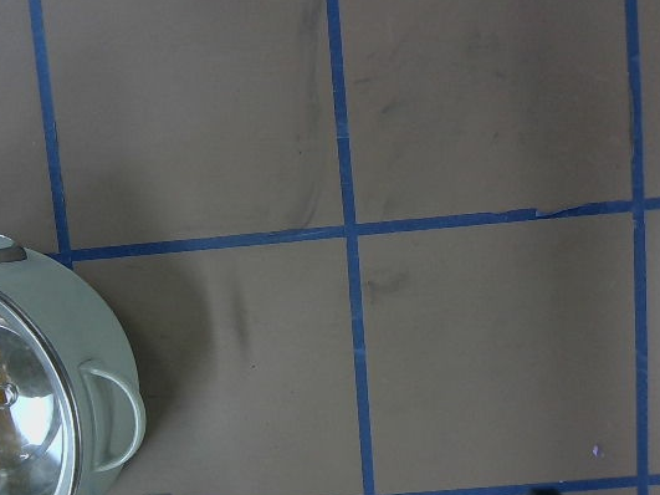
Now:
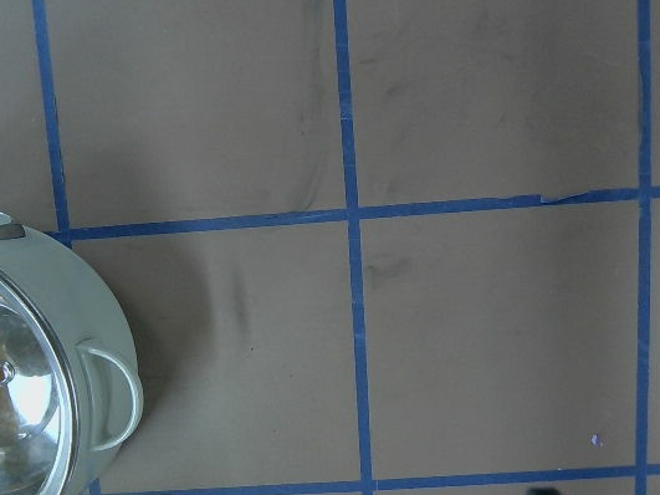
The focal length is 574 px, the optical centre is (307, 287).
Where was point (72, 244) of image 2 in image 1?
[73, 265]
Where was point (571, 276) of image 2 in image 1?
[567, 289]
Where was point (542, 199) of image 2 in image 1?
[537, 213]
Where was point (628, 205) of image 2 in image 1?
[621, 218]
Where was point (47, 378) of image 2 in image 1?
[49, 399]
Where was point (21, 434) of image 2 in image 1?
[23, 456]
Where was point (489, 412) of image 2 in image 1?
[490, 425]
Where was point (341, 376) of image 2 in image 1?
[341, 391]
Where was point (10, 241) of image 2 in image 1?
[12, 264]
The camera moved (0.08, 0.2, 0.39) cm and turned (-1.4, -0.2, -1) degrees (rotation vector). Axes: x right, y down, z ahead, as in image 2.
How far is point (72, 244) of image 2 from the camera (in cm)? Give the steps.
Same point in image 1: (73, 265)
Lens distortion: small
With the camera's turn undone = (73, 265) rotated by (1.4, 0.2, 1) degrees = (76, 247)
Disparity in x = 76 - 72 = 4 px, too small to triangulate
Depth: about 48.5 cm
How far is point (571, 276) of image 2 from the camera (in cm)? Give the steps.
Same point in image 1: (567, 289)
Lens distortion: small
With the camera's turn undone = (567, 289) rotated by (1.4, 0.2, 1) degrees = (569, 280)
Disparity in y = 280 - 276 = 4 px, too small to triangulate
Depth: about 47.5 cm
